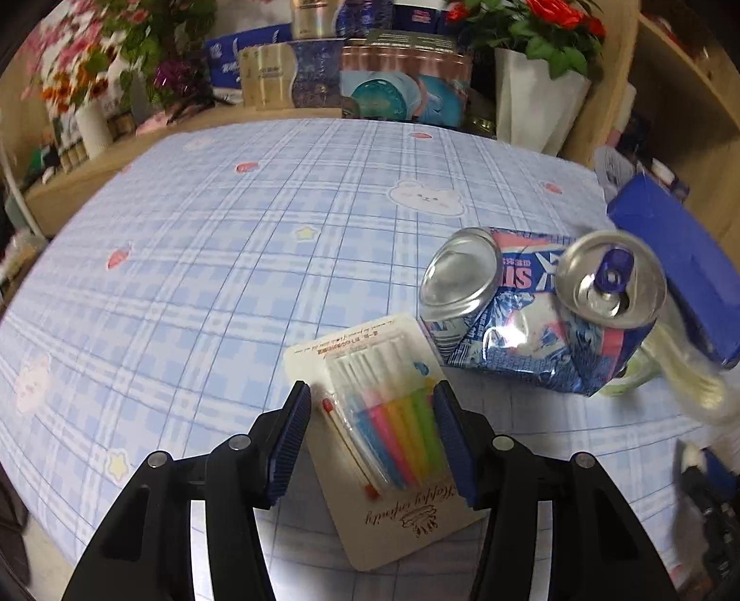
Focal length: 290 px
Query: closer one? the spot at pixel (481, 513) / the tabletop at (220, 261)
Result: the spot at pixel (481, 513)
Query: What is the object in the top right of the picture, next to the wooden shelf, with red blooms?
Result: It is a white pot holding red flowers with green leaves.
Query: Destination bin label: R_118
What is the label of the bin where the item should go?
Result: R_118
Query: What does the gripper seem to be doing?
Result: It seems to be reaching down to pick up a card with a pack of thin colourful sticks on it.
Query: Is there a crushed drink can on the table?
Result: Yes, there is.
